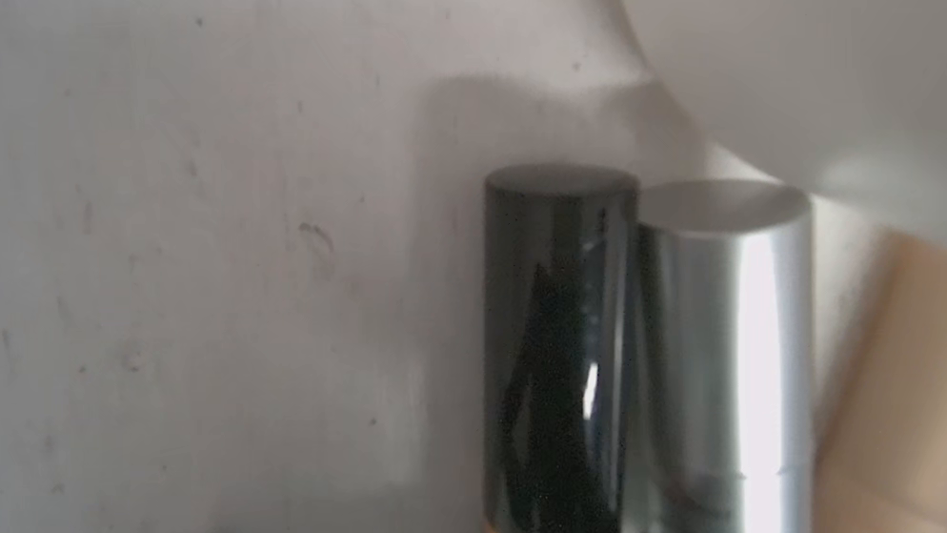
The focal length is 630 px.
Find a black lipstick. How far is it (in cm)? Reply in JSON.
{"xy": [562, 289], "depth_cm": 7.9}
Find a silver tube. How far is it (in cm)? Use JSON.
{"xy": [727, 234], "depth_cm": 8.1}
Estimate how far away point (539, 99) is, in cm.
9.2
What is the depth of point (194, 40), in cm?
8.3
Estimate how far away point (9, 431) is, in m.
0.090
